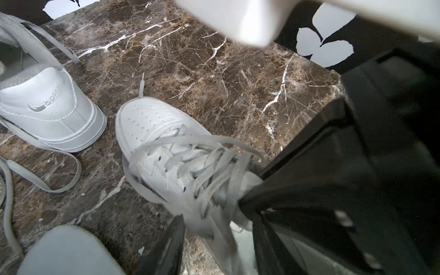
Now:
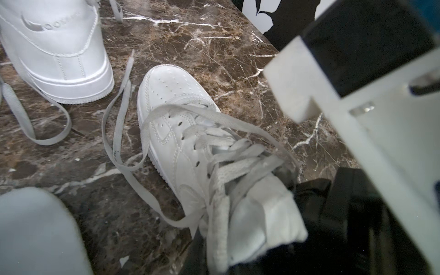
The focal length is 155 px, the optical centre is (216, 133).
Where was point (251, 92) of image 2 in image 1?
[212, 75]
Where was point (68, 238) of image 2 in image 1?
[95, 249]
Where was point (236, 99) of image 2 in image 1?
[199, 88]
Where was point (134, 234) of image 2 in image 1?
[143, 230]
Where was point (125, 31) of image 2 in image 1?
[82, 70]
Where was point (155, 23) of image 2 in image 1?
[105, 48]
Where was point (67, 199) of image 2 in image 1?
[87, 224]
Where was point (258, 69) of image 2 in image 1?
[214, 49]
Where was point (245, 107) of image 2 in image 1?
[209, 93]
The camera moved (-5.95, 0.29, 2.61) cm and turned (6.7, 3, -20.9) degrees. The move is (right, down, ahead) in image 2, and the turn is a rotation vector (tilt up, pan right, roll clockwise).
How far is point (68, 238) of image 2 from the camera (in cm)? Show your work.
In image 1: (95, 249)
Lens distortion: small, but non-square pixels can throw off triangulation
Estimated depth ≈ 12.1 cm
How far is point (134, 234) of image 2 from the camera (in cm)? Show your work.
In image 1: (143, 230)
Lens distortion: small, but non-square pixels can throw off triangulation
Estimated depth ≈ 14.5 cm
